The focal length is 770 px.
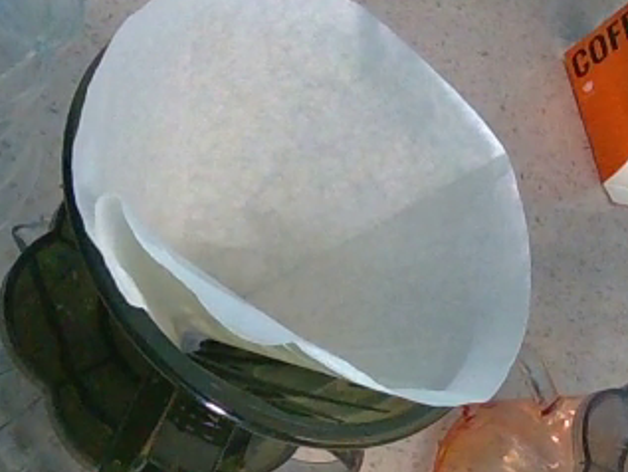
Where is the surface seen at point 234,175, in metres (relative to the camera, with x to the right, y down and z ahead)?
(-0.020, -0.015, 0.202)

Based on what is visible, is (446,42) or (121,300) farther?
(446,42)

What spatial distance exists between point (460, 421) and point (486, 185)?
0.21 metres

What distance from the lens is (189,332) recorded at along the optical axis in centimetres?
13.9

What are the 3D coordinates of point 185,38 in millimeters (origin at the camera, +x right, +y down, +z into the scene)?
(-27, -41, 165)

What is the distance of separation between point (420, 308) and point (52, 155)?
210 mm

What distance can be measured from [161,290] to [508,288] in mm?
80

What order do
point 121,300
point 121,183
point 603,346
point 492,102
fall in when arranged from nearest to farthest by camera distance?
point 121,300 < point 121,183 < point 603,346 < point 492,102

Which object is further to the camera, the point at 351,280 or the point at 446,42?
the point at 446,42

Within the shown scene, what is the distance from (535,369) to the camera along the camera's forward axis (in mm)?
428

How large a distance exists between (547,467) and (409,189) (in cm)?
17.6

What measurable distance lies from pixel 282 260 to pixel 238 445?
0.05 m

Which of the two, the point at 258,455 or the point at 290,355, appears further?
the point at 258,455

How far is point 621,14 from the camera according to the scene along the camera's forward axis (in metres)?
0.54

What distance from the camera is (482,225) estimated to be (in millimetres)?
184

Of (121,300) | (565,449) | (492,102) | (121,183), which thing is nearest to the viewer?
(121,300)

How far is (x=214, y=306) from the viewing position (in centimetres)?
12.8

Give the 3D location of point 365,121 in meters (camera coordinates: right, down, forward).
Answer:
(0.013, -0.028, 0.192)

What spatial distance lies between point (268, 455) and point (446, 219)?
8.2cm

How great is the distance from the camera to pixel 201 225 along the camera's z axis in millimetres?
208

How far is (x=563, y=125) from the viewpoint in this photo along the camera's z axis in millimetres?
550

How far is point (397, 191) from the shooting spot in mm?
197

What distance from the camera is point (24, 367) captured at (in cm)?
19.9
